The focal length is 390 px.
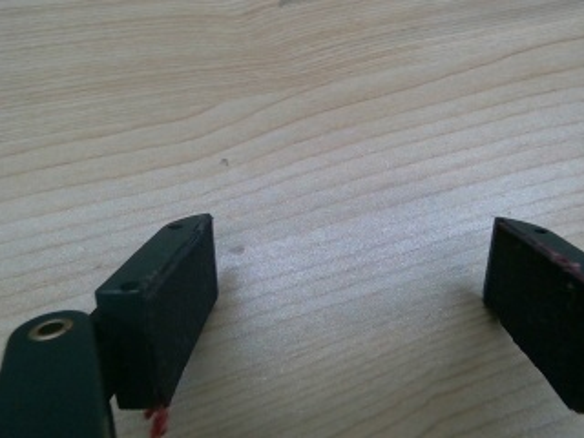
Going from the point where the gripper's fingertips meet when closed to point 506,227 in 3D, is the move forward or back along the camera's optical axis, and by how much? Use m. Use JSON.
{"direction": "back", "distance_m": 0.030}

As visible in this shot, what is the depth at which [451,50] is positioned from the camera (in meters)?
0.149

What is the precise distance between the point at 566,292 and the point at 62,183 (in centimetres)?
13.4

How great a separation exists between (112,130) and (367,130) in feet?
0.280

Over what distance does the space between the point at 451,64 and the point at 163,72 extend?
10.7 cm

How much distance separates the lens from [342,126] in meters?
0.132

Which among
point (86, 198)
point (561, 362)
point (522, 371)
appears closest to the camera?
point (561, 362)

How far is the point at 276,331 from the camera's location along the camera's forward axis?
0.101 meters

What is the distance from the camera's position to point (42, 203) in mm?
122

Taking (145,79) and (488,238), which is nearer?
(488,238)

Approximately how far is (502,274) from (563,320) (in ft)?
0.058

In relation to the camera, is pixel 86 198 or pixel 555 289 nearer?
pixel 555 289

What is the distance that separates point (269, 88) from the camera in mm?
142

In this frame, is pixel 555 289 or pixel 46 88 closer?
pixel 555 289

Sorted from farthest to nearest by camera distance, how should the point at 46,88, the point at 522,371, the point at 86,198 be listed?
the point at 46,88 → the point at 86,198 → the point at 522,371

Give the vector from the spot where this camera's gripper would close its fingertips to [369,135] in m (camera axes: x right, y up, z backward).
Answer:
(0.010, 0.034, -0.019)

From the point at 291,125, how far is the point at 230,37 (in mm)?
51

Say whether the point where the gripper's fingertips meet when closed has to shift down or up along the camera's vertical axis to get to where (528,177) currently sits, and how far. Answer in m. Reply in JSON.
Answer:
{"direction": "up", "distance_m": 0.019}

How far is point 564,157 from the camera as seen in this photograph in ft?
0.402

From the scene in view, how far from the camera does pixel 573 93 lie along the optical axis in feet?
0.446

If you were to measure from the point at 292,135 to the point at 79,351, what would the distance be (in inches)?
3.65

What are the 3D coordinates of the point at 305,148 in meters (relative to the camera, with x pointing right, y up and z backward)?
(0.005, 0.023, -0.128)

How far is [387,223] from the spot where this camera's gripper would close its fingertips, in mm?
13

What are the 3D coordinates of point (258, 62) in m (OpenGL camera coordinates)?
(-0.012, 0.058, -0.148)

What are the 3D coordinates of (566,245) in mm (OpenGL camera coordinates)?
(53, -5, -72)

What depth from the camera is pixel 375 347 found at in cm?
9.8

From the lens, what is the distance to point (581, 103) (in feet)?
0.439
